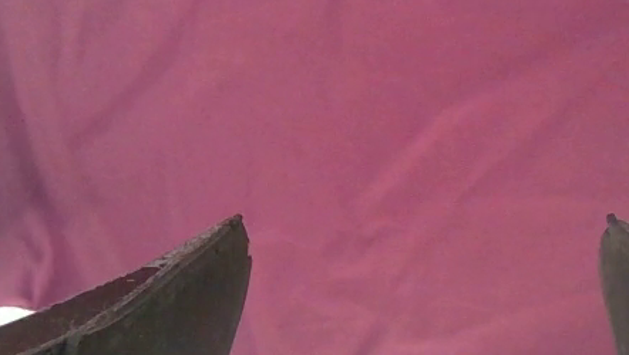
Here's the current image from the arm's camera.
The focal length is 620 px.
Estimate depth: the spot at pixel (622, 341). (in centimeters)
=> approximately 12.3 cm
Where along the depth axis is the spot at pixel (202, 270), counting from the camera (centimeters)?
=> approximately 12.5 cm
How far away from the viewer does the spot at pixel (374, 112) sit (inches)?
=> approximately 10.7 in
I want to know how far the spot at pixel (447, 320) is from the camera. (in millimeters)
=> approximately 299 mm
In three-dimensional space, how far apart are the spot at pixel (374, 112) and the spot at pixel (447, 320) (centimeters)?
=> approximately 11.0 cm
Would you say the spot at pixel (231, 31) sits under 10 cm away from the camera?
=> no
